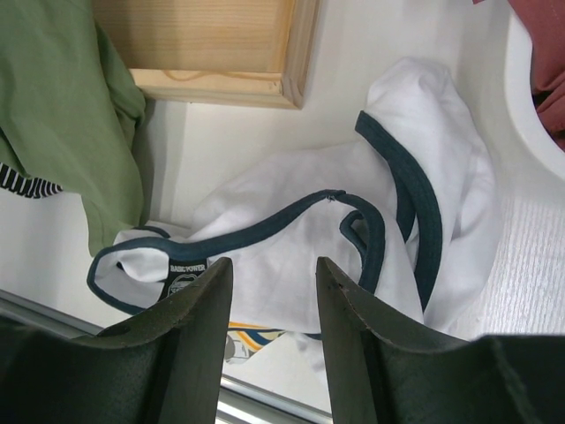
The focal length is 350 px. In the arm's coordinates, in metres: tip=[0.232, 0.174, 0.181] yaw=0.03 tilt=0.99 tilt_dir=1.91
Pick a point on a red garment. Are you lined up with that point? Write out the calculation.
Red garment: pixel (542, 17)
Spot straight below the gripper: (340, 250)
Gap right in the image ~ 0.117 m
Gap up in the image ~ 0.126 m
Image right, in the arm's axes = (cos(yaw), sin(yaw)) = (cos(0.03), sin(0.03)) = (1.000, 0.030)
Image up, in the arm's axes = (-sin(yaw), cos(yaw)) = (-0.030, 1.000)
Move = gap right * image right + gap up * image up = 0.117 * (1.000, 0.030) + 0.126 * (-0.030, 1.000) = (0.113, 0.130) m
Target = tip + move = (0.232, 0.174) + (0.113, 0.130) = (0.345, 0.304) m
Length of the move = sqrt(0.113**2 + 0.130**2) = 0.172 m
Lined up (within 0.02 m)? 0.172 >= 0.02, so no
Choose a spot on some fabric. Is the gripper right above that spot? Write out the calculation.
Fabric: pixel (73, 103)
Spot straight below the gripper: (340, 250)
Gap right in the image ~ -0.260 m
Gap up in the image ~ 0.137 m
Image right, in the arm's axes = (cos(yaw), sin(yaw)) = (cos(0.03), sin(0.03)) = (1.000, 0.030)
Image up, in the arm's axes = (-sin(yaw), cos(yaw)) = (-0.030, 1.000)
Move = gap right * image right + gap up * image up = -0.260 * (1.000, 0.030) + 0.137 * (-0.030, 1.000) = (-0.264, 0.129) m
Target = tip + move = (0.232, 0.174) + (-0.264, 0.129) = (-0.032, 0.303) m
Length of the move = sqrt((-0.264)**2 + 0.129**2) = 0.294 m
Lined up (within 0.02 m)? 0.294 >= 0.02, so no
